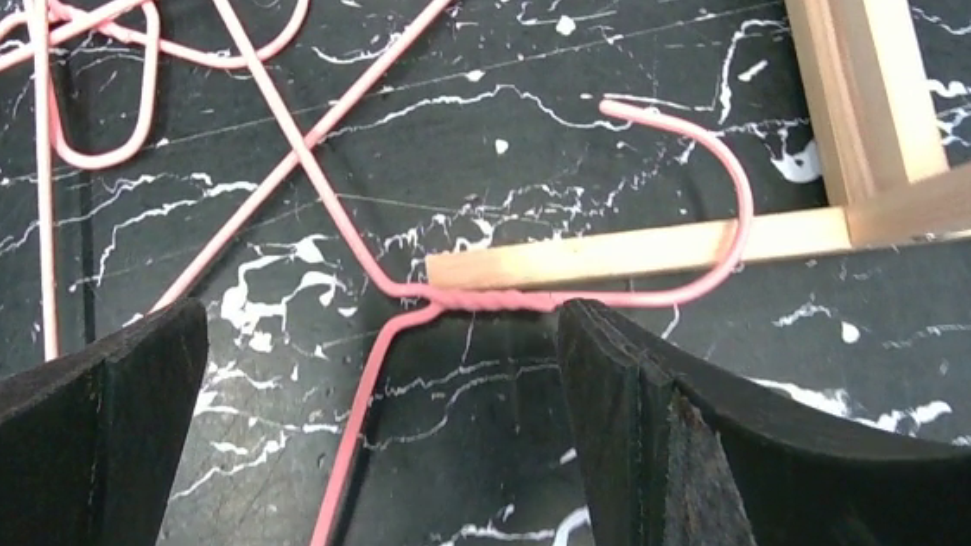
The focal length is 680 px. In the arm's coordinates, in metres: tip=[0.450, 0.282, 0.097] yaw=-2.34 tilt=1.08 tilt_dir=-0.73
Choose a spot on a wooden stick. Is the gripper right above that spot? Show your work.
Wooden stick: at (873, 114)
Where the gripper would land: (400, 325)
Offset right in the image ≈ 0.133 m
Offset up in the image ≈ 0.055 m
Image right, in the arm's axes = (cos(yaw), sin(yaw)) = (cos(-2.34), sin(-2.34)) = (-0.696, -0.718)
Image up, in the arm's axes = (-sin(yaw), cos(yaw)) = (0.718, -0.696)
Move = offset right × image right + offset up × image up = 0.133 × (-0.696, -0.718) + 0.055 × (0.718, -0.696) = (-0.053, -0.134) m
Goal = tip + move = (0.450, 0.282) + (-0.053, -0.134) = (0.397, 0.148) m
Distance to move = √((-0.053)² + (-0.134)²) = 0.144 m
Lined up (within 0.02 m)? 0.144 ≥ 0.02, so no
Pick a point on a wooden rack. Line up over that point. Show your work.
Wooden rack: at (895, 194)
Where the gripper would land: (400, 325)
Offset right in the image ≈ 0.131 m
Offset up in the image ≈ 0.031 m
Image right, in the arm's axes = (cos(yaw), sin(yaw)) = (cos(-2.34), sin(-2.34)) = (-0.696, -0.718)
Image up, in the arm's axes = (-sin(yaw), cos(yaw)) = (0.718, -0.696)
Move = offset right × image right + offset up × image up = 0.131 × (-0.696, -0.718) + 0.031 × (0.718, -0.696) = (-0.069, -0.116) m
Goal = tip + move = (0.450, 0.282) + (-0.069, -0.116) = (0.381, 0.166) m
Distance to move = √((-0.069)² + (-0.116)²) = 0.135 m
Lined up before moving (within 0.02 m)? 0.135 ≥ 0.02, so no
